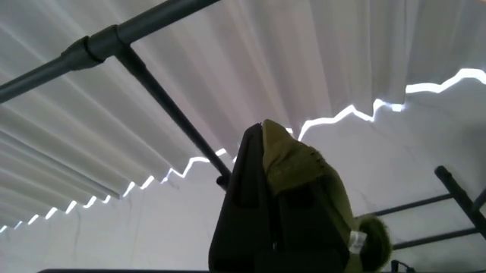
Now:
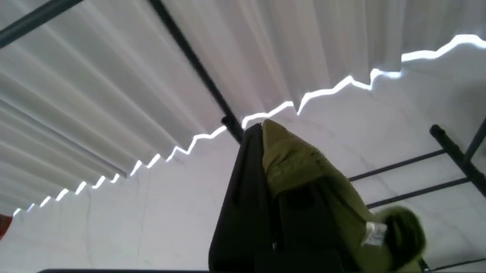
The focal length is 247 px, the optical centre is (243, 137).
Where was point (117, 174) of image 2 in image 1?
[109, 196]
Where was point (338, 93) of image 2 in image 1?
[339, 123]
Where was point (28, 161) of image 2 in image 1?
[16, 181]
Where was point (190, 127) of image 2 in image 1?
[186, 150]
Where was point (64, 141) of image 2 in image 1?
[54, 163]
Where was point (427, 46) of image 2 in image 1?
[432, 79]
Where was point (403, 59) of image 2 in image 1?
[407, 91]
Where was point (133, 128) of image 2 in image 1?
[126, 152]
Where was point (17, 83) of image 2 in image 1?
[5, 107]
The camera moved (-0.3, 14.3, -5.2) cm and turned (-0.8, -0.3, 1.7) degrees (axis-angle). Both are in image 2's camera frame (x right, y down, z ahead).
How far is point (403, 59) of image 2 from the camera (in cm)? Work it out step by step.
Same point in image 1: (407, 91)
Lens distortion: small
Without the rotation = (407, 91) rotated by (0.8, 0.3, -1.7) degrees = (408, 82)
Parallax in y = 82 - 59 = 23 px
Pixels from centre = 82 - 137 = -55 px
Depth = (focal length * move down - pixels from centre * move ahead) / parallax = (247 * 14.3 - (-55) * (-5.2)) / 23 = (3532.1 - 286) / 23 = 3246.1 / 23 = 141.1 cm
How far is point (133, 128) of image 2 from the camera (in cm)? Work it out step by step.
Same point in image 1: (126, 152)
Lens distortion: small
Without the rotation = (126, 152) rotated by (0.8, 0.3, -1.7) degrees = (128, 152)
Parallax in y = 152 - 128 = 24 px
Pixels from centre = 152 - 137 = 15 px
Depth = (focal length * move down - pixels from centre * move ahead) / parallax = (247 * 14.3 - 15 * (-5.2)) / 24 = (3532.1 - (-78)) / 24 = 3610.1 / 24 = 150.4 cm
